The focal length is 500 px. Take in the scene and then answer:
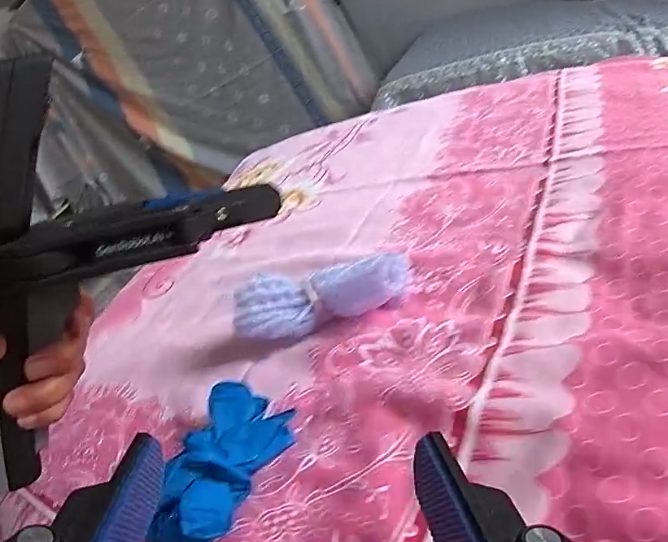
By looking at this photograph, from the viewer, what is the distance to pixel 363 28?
7.287 feet

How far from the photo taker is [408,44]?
7.220ft

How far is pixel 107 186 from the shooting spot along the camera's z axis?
2610 mm

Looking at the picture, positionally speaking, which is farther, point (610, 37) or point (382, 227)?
point (610, 37)

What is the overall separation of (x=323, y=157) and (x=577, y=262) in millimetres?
423

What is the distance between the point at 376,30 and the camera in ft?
7.253

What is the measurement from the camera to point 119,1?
1.892 meters

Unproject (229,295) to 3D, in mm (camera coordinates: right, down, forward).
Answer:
(-96, 22, 452)

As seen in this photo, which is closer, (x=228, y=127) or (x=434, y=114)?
(x=434, y=114)

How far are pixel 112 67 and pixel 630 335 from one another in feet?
8.137

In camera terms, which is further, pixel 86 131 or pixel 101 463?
pixel 86 131

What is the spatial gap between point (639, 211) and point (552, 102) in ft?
0.794

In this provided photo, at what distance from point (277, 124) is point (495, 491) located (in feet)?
6.982

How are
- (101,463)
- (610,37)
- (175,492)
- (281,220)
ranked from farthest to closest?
1. (610,37)
2. (281,220)
3. (101,463)
4. (175,492)

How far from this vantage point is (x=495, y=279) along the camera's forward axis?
312mm

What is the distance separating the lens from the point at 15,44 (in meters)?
2.204

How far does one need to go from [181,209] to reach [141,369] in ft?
0.871

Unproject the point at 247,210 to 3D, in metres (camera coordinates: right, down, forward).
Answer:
(-0.041, -0.030, 0.238)

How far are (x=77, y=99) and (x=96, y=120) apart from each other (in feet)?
0.546

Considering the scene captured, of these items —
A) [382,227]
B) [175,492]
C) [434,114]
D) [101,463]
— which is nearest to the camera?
[175,492]

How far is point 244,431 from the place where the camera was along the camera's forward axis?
0.862 ft

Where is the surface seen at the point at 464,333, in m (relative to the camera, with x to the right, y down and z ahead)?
(0.076, 0.035, 0.283)

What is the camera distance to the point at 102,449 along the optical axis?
331mm
